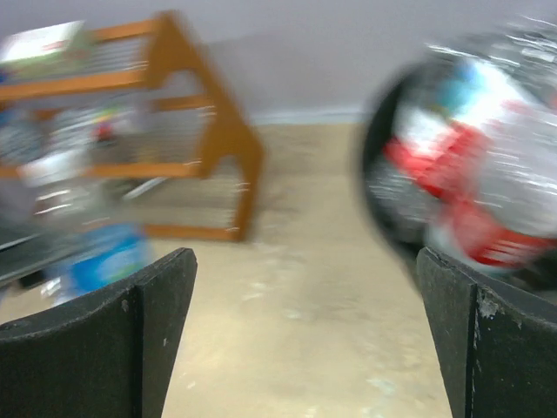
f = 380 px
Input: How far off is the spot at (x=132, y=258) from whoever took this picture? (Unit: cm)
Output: 33.4 centimetres from the camera.
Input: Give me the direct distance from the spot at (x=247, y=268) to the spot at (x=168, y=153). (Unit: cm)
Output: It comes to 24.1 centimetres.
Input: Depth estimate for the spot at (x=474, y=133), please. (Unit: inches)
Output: 9.0 inches, roughly.
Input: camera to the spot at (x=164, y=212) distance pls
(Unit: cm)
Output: Maybe 73.6 centimetres.
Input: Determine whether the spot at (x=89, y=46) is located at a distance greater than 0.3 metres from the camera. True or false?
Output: true
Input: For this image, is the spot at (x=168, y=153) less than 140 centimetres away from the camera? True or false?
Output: true
